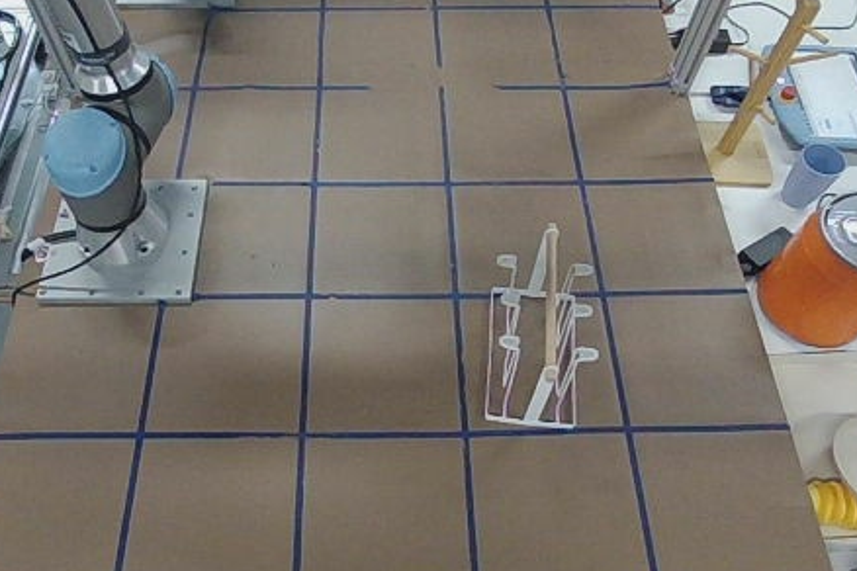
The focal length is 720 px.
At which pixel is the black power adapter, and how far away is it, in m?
(752, 259), 1.255 m
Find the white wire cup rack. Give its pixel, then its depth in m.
(529, 327), 1.145 m
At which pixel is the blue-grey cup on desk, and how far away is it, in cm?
(818, 167), 130.8 cm
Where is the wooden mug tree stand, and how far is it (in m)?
(742, 155), 1.407 m
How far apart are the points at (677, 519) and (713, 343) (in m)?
0.298
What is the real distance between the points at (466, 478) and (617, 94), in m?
0.838
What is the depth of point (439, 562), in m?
0.971
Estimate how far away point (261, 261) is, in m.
1.218
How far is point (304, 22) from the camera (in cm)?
151.3
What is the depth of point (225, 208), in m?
1.271
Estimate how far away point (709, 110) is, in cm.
148.7
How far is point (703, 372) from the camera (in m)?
1.107
